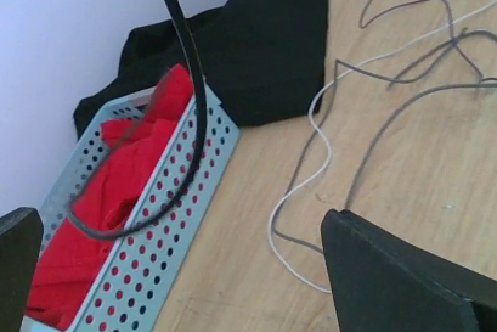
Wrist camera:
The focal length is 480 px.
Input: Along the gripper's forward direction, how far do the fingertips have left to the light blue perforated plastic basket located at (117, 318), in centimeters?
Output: 8.1
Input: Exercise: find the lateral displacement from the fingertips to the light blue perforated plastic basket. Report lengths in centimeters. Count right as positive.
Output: -4.6
